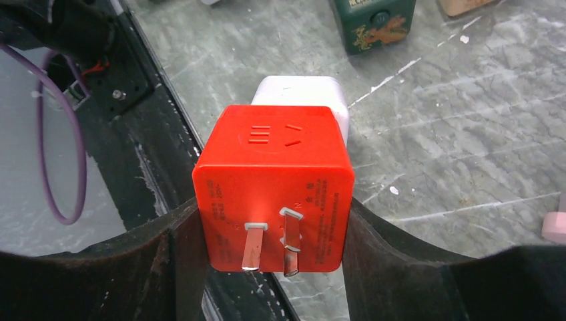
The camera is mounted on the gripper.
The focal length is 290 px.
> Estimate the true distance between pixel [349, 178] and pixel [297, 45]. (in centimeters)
They're about 21.9 cm apart.
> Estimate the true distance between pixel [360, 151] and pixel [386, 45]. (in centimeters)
They're about 10.0 cm apart.
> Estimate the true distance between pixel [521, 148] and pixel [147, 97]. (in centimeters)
They're about 36.5 cm apart.
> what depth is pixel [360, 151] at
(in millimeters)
261 mm, roughly.
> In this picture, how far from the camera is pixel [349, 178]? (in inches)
It's 4.1 in away.
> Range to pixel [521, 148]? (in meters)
Around 0.227 m.
